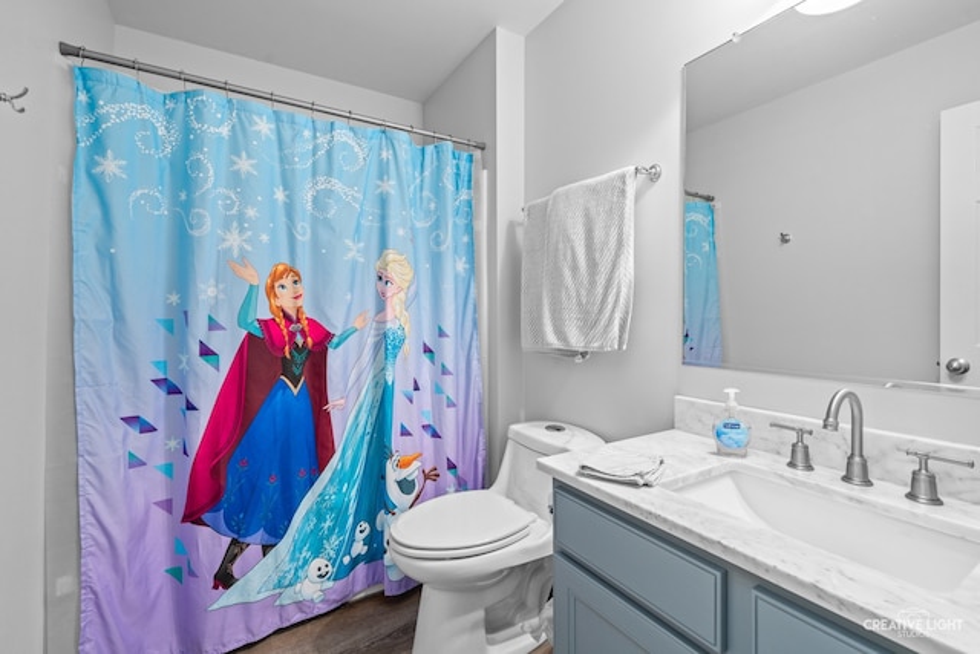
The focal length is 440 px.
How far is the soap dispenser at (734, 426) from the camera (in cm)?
109.8
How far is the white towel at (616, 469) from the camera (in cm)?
98.2
